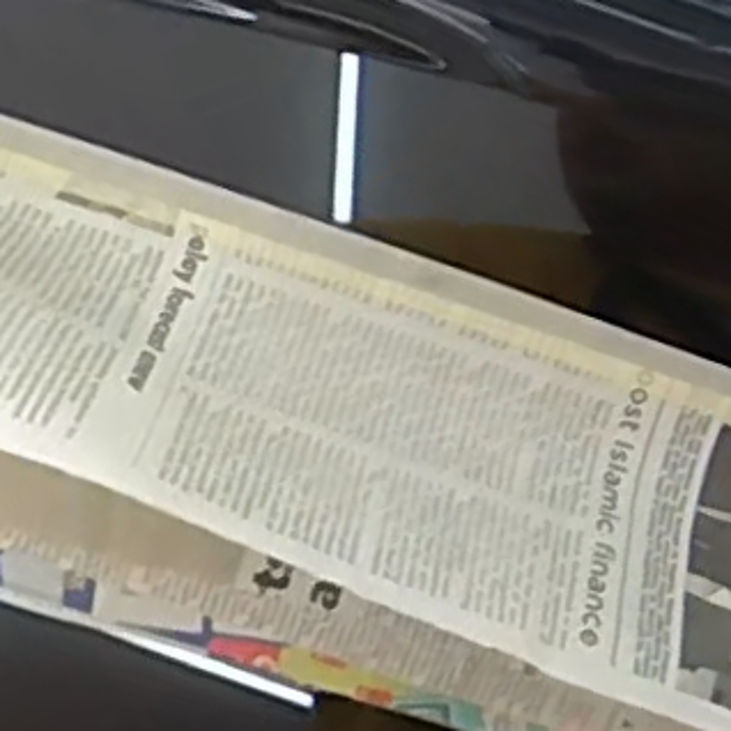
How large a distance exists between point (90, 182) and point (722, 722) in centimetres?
27.4

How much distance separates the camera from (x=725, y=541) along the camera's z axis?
1.459 feet

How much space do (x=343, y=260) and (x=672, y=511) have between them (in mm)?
143

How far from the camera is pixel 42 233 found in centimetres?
44.1

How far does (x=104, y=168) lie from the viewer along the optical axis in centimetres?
44.6

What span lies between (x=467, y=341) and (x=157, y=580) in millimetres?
149

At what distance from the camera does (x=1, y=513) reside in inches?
19.36

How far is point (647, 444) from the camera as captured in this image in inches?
17.63

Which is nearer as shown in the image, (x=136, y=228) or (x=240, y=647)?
(x=136, y=228)

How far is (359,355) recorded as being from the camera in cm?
44.7

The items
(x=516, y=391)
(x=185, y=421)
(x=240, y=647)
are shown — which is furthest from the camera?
(x=240, y=647)

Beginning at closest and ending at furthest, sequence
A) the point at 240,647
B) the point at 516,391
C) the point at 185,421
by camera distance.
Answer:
the point at 185,421, the point at 516,391, the point at 240,647

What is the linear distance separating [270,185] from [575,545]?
1.22m

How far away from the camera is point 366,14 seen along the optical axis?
1.519 ft

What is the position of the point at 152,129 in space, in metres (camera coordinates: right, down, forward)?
(-0.254, -0.286, 1.590)

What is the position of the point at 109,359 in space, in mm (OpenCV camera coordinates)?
(-78, -2, 410)

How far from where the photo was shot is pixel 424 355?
17.69 inches

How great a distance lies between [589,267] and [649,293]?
0.141 feet

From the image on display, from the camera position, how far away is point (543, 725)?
1.668ft

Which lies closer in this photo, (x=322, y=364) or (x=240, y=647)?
(x=322, y=364)

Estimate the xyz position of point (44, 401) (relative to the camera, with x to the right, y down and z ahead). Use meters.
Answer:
(-0.091, 0.010, 0.386)

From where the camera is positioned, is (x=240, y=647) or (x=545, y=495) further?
(x=240, y=647)

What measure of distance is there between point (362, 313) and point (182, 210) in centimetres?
7.0
